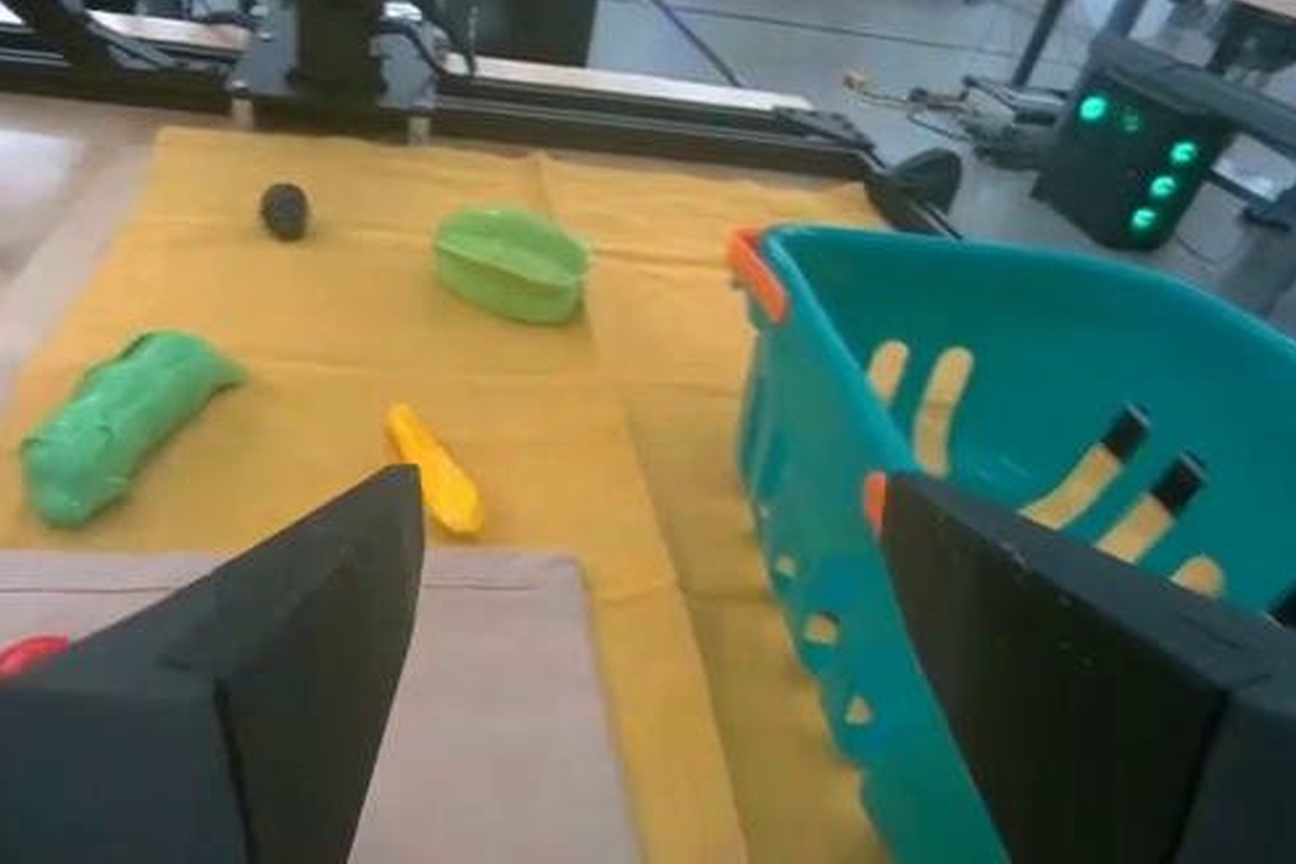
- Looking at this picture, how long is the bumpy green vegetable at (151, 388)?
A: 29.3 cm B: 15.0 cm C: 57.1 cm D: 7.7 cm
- D: 7.7 cm
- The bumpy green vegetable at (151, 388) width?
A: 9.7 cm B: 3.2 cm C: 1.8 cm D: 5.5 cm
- B: 3.2 cm
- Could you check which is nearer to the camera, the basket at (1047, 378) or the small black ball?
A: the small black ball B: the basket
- B: the basket
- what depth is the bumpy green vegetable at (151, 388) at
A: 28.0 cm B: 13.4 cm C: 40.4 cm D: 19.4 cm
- A: 28.0 cm
